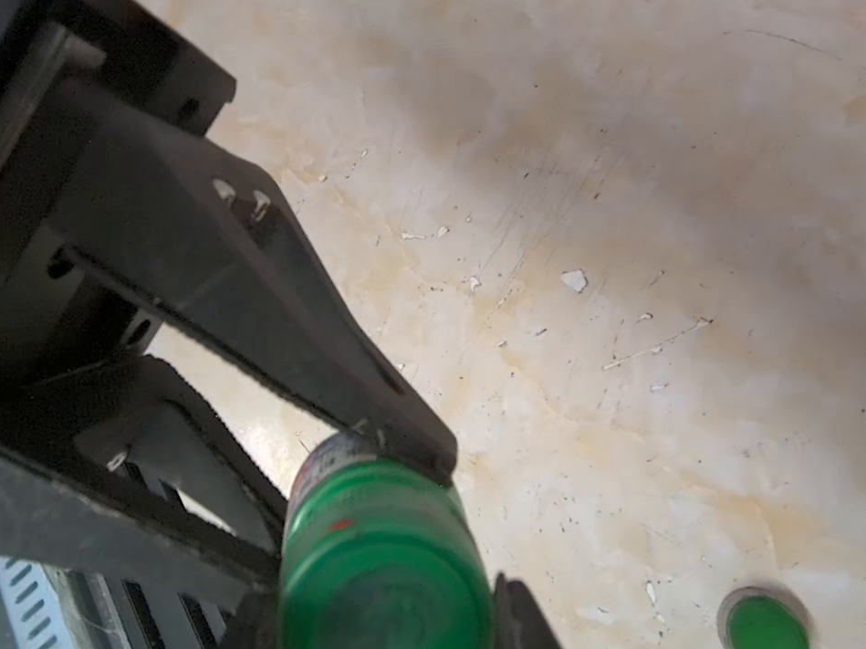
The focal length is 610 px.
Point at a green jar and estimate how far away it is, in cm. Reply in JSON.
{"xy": [389, 617], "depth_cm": 9.2}
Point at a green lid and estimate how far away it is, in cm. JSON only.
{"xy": [766, 640], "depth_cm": 26.5}
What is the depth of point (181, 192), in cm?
9.4
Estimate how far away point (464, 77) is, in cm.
39.3
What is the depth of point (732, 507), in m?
0.291
